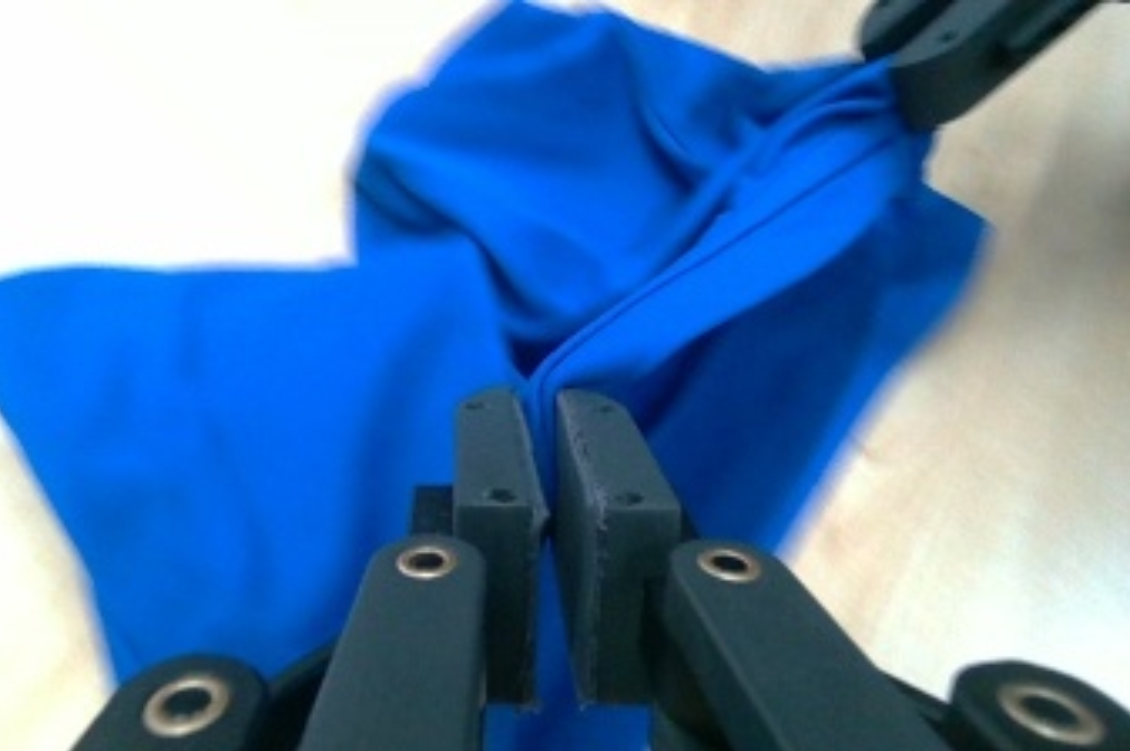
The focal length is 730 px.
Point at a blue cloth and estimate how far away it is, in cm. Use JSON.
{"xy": [538, 263], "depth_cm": 19.4}
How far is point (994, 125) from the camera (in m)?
0.26
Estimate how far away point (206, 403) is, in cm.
17.9
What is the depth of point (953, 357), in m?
0.20
